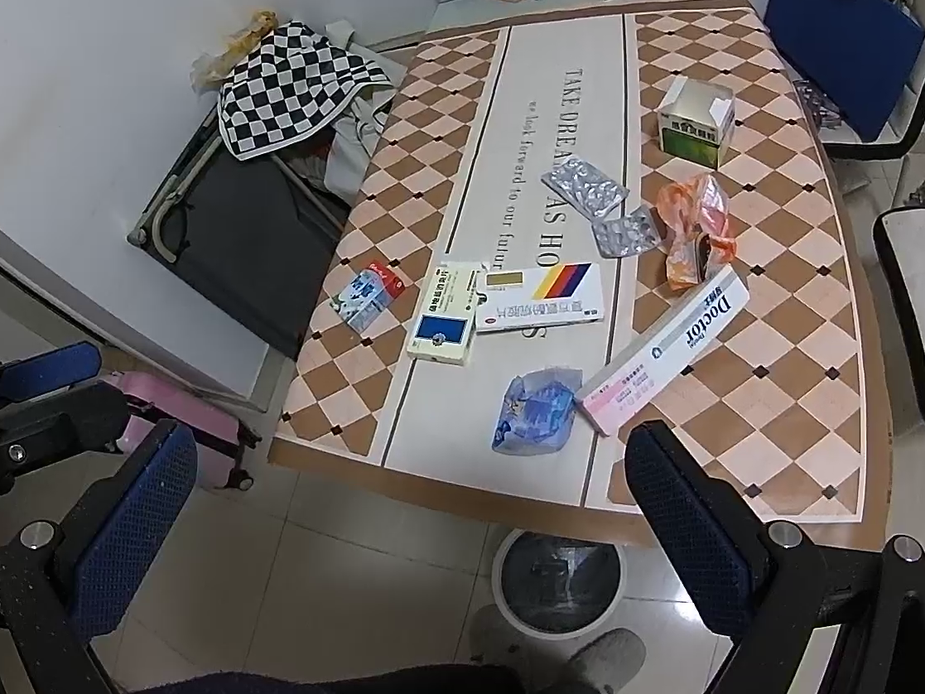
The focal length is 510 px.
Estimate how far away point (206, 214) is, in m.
1.18
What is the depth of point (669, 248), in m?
0.61
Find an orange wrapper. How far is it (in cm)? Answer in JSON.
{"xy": [692, 229], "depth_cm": 57.1}
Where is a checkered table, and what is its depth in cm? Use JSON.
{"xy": [788, 310], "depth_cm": 49.6}
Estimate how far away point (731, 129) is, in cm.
64.2
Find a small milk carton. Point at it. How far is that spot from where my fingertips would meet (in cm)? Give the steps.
Where the fingertips would meet: at (416, 415), depth ~ 12.9 cm
Small milk carton: at (371, 295), depth ~ 77.3 cm
Forward = object depth - fingertip depth = 77.3 - 12.9 = 64.4 cm
Right of the fingertips ~ -6.3 cm
Down from the fingertips ~ -0.6 cm
Straight-line distance = sqrt(forward**2 + right**2 + down**2) = sqrt(64.4**2 + (-6.3)**2 + (-0.6)**2) = 64.7 cm
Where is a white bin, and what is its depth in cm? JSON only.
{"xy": [561, 578], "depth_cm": 93.8}
